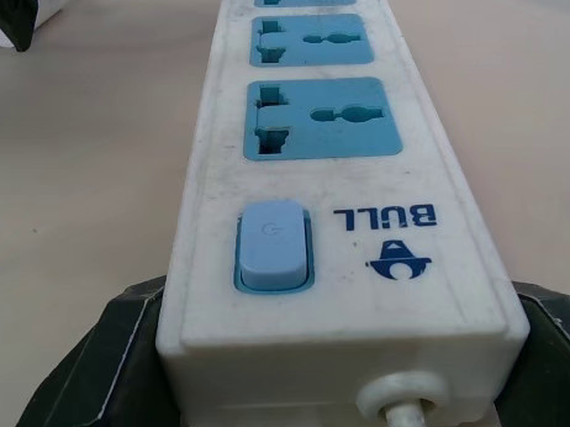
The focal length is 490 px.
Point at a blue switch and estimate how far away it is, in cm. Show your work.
Pixel: (273, 231)
Opposite edges: (238, 245), (306, 245)
Apparent size = 306 − 238 = 68 px
Real size ≈ 1.0 cm
Distance from the camera = focal length × real size / apparent size = 490 × 1.0 / 68 = 7.2 cm
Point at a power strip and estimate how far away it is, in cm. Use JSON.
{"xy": [338, 293], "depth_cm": 7.3}
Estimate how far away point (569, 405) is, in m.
0.065
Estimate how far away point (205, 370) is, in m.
0.070
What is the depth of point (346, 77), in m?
0.119
